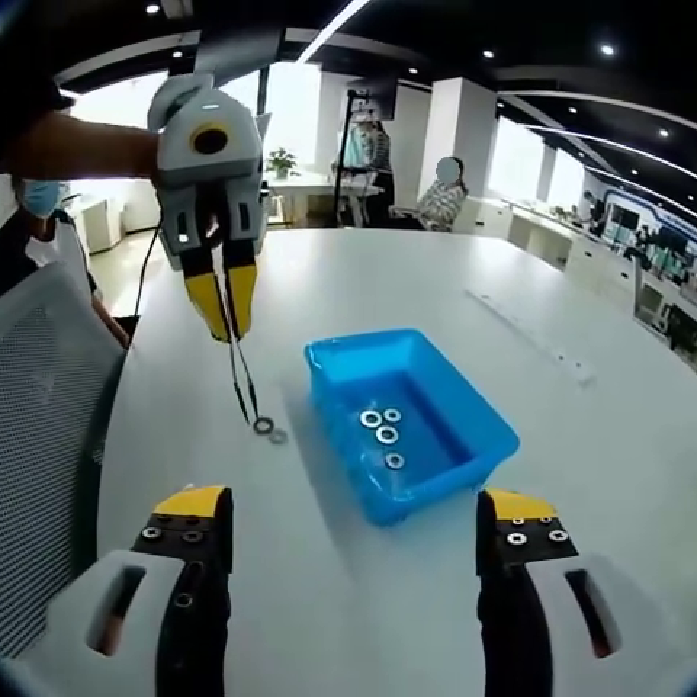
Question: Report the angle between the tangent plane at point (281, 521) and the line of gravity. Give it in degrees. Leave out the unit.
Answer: 90

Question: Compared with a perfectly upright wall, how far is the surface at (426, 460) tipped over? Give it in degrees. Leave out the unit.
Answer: 89

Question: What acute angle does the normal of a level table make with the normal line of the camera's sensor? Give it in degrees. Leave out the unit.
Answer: 55

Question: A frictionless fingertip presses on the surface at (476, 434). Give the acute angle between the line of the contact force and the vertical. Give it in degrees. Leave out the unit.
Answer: 82

